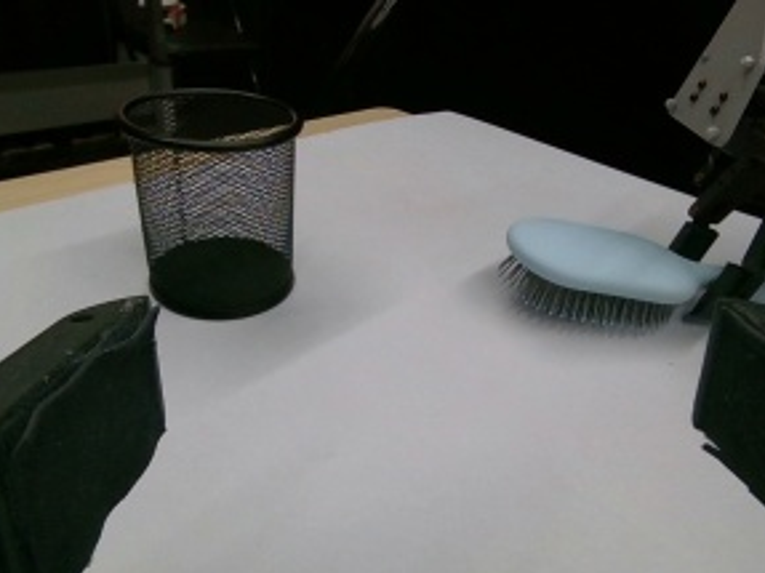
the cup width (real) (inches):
2.9
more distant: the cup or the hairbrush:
hairbrush
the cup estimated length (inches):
5.0
